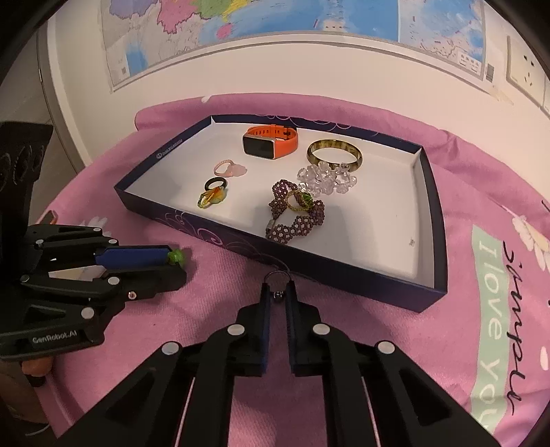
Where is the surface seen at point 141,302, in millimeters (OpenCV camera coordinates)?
(-100, 48, 128)

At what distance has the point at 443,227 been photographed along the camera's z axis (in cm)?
11.3

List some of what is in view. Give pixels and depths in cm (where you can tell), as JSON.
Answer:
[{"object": "silver ring", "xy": [277, 279]}, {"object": "pink cloth", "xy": [361, 330], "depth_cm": 10.9}, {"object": "bead", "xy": [176, 257], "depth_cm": 13.7}]

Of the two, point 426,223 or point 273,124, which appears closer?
point 426,223

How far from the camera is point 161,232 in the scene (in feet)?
0.556

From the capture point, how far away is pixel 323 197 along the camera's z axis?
7.06 inches

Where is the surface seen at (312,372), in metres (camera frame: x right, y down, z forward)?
(0.014, 0.050, 0.066)

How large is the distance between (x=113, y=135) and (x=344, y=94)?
0.861 metres

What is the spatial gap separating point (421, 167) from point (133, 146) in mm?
481

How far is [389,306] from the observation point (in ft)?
0.379

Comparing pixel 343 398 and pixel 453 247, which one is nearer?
pixel 343 398

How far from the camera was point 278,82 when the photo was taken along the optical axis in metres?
0.279

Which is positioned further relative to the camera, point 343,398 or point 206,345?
point 206,345

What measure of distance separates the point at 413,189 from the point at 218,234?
0.193 metres

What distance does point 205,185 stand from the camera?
19.6 centimetres

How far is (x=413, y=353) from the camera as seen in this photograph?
94 millimetres

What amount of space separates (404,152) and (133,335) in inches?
12.37

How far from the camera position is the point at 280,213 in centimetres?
17.0
